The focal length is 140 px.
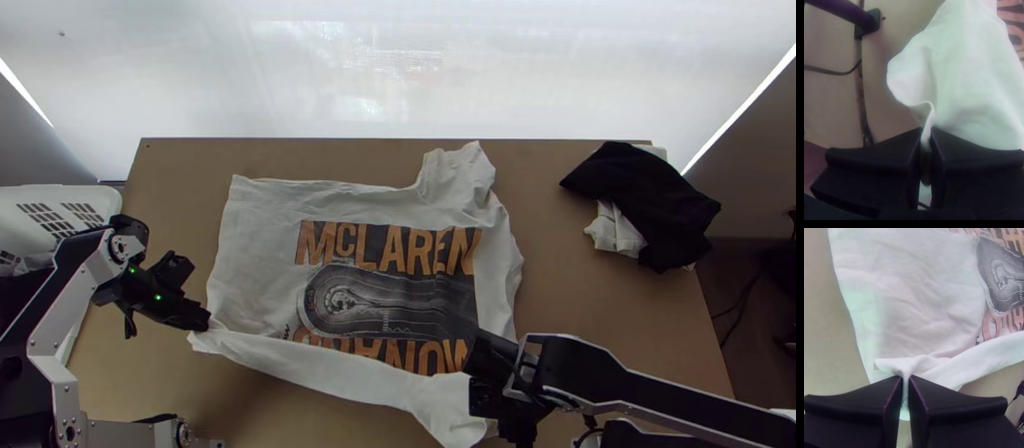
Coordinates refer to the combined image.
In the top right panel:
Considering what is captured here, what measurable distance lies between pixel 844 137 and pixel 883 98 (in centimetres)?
13.6

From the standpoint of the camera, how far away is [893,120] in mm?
224

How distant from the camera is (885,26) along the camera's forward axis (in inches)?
7.70

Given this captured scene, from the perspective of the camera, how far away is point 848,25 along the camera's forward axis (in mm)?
215

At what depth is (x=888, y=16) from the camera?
0.190m

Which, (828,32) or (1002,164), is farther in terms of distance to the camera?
(828,32)

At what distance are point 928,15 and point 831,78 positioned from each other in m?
0.222

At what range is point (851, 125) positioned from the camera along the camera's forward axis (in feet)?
0.837

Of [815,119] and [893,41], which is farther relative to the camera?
[815,119]

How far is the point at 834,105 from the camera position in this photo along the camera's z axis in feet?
0.855

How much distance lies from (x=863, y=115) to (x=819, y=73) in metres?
0.158

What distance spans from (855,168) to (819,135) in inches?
14.04

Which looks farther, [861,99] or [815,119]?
[815,119]

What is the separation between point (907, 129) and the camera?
0.722ft

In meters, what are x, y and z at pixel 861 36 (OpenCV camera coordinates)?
(-0.095, -0.126, 0.210)

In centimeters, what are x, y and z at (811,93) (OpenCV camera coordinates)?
(-26.3, -3.1, 28.5)

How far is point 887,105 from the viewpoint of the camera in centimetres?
22.1

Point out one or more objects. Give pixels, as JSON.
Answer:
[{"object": "shirt", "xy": [979, 81]}]
